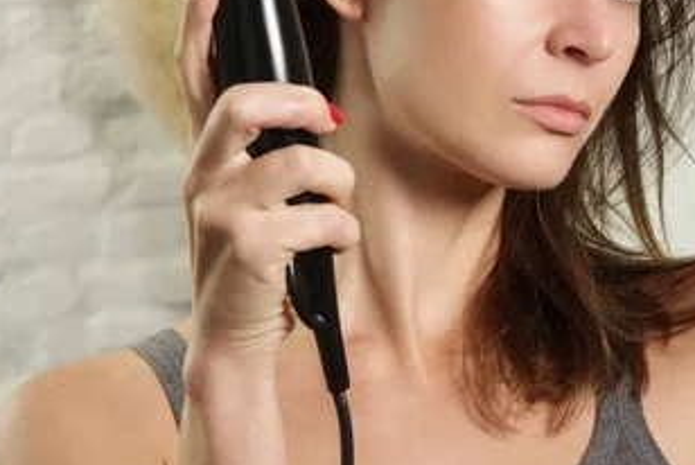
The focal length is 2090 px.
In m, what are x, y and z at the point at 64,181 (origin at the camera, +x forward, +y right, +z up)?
(3.30, -0.45, 0.08)

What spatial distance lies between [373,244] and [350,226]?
18.2 inches

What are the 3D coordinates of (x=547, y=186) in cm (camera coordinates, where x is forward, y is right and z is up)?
(131, 13, 3)

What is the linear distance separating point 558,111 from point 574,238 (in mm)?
252

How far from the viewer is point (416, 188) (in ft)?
4.76

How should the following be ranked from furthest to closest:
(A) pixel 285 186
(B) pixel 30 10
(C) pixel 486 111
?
(B) pixel 30 10 → (C) pixel 486 111 → (A) pixel 285 186

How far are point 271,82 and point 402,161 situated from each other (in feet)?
1.36

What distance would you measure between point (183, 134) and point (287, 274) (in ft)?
7.28

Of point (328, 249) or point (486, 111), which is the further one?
point (486, 111)

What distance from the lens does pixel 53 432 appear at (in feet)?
4.64

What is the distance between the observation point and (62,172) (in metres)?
3.30

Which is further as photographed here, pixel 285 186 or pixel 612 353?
pixel 612 353

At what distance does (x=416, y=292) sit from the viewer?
1.50m

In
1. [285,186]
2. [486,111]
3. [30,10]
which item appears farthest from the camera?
[30,10]

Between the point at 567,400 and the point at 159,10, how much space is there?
5.82ft

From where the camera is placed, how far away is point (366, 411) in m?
1.49

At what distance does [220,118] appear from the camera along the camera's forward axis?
3.31 ft

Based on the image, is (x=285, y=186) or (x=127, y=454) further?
(x=127, y=454)

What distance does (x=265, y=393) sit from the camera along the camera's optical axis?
111 cm

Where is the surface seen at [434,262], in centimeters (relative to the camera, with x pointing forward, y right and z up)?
(149, 6, -2)

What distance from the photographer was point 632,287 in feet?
5.07

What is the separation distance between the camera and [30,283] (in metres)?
3.30

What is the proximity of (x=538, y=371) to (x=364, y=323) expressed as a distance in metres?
0.13
